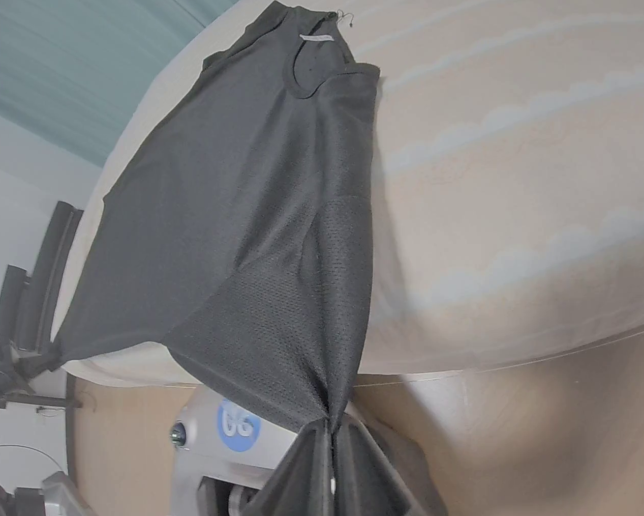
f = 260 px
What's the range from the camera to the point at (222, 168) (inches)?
About 10.0 inches.
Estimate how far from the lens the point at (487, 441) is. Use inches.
About 14.7 inches.
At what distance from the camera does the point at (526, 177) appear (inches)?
About 4.1 inches.
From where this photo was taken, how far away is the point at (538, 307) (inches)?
About 4.1 inches.
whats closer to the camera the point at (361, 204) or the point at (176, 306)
The point at (361, 204).
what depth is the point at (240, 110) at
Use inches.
About 11.2 inches.
